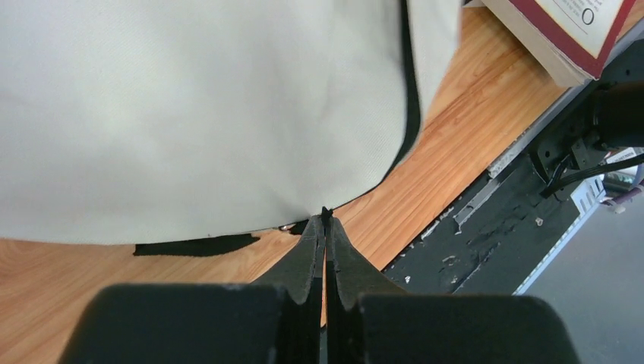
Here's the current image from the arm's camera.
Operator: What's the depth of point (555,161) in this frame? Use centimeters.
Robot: It's about 30.9 cm away.
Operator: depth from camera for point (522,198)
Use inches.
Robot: 12.1 in or so.
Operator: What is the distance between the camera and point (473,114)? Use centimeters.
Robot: Around 27.9 cm.
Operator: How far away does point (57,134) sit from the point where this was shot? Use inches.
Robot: Estimated at 6.1 in.
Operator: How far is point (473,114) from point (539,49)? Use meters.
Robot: ~0.069 m
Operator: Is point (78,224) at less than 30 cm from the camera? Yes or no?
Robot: Yes
